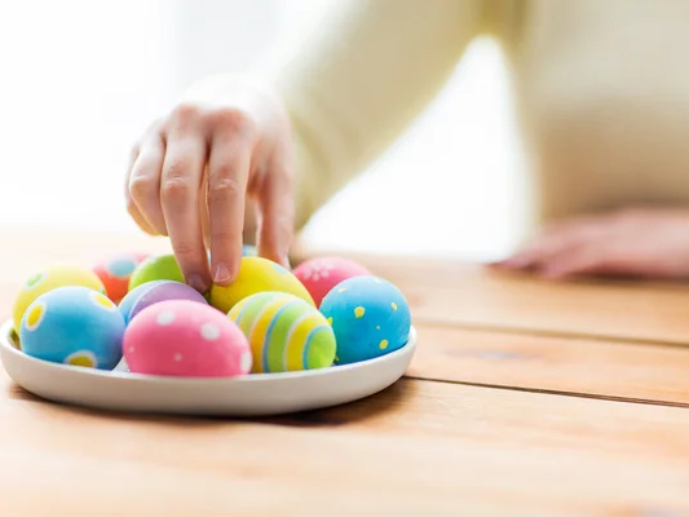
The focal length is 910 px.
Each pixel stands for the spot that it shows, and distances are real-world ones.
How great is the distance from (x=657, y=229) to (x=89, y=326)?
88 cm

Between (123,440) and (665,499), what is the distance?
1.00 feet

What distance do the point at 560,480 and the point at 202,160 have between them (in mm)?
404

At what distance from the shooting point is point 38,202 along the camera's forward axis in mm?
2596

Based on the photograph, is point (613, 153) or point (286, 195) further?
point (613, 153)

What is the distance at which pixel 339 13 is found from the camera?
136 cm

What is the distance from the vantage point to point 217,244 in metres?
0.70

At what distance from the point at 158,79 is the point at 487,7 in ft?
3.75

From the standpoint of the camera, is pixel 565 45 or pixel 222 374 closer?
pixel 222 374

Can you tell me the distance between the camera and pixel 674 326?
0.92 m

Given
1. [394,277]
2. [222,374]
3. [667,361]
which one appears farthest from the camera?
[394,277]

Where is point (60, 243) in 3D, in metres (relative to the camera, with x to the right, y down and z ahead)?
(-0.40, -0.02, 1.28)

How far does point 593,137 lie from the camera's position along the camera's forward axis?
4.46 feet

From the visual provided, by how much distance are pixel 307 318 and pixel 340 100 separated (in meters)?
0.77

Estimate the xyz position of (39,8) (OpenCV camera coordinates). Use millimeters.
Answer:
(-796, -652, 2383)

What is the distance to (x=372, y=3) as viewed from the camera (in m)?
1.36

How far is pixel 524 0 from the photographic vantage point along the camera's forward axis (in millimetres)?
1436

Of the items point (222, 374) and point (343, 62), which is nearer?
point (222, 374)

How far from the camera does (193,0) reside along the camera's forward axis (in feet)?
7.53

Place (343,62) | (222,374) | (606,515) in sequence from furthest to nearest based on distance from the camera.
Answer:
(343,62) > (222,374) > (606,515)

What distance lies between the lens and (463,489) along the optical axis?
0.49m

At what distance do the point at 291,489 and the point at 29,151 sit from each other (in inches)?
90.3

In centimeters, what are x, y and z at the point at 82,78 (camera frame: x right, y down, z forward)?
(-69, -47, 239)
